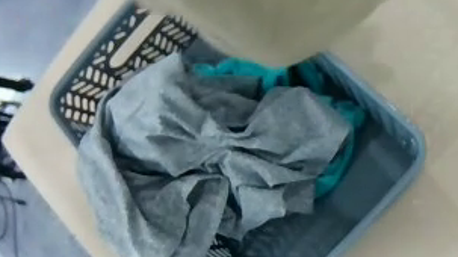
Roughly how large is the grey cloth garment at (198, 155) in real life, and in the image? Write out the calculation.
Physical span ≈ 21.5 cm
Edge pixels: (94, 210), (313, 95)
Span in the image = √((313 - 94)² + (210 - 95)²) = 247 px
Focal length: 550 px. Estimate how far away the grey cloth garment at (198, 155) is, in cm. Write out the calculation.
Depth = focal length · physical span / span in the image = 550 · 21.5 / 247 = 47.9 cm
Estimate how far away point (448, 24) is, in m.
0.54
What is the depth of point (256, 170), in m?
0.44
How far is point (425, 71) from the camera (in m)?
0.54
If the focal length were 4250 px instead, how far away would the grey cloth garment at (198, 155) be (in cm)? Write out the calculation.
Depth = focal length · physical span / span in the image = 4250 · 21.5 / 247 = 369.9 cm
